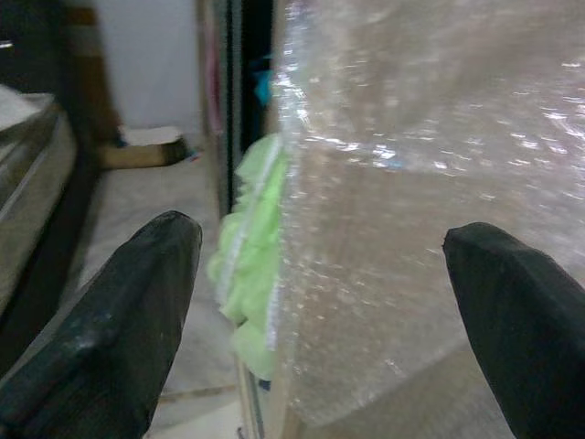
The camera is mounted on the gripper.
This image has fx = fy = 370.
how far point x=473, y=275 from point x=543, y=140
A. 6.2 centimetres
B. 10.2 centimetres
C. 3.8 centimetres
A
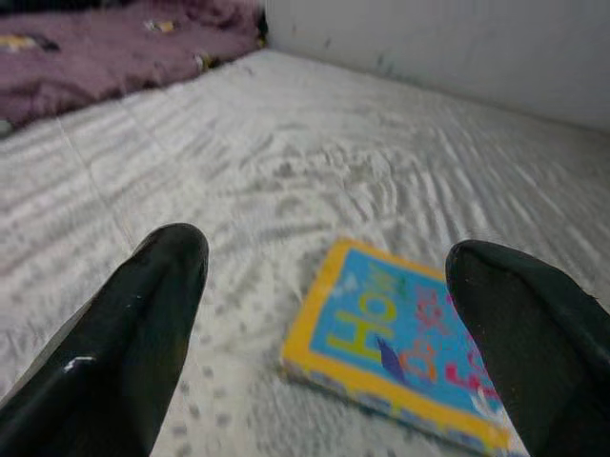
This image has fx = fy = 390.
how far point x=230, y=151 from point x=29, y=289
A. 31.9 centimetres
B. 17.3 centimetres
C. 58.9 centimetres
A
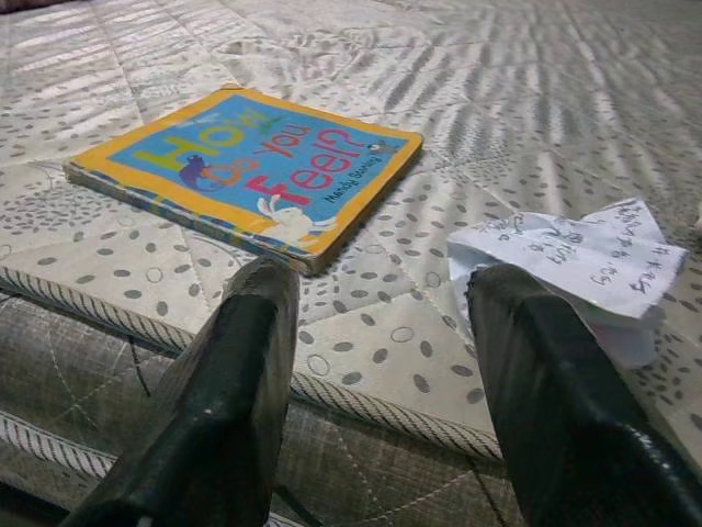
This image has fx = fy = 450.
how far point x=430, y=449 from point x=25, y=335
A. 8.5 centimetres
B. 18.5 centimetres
B
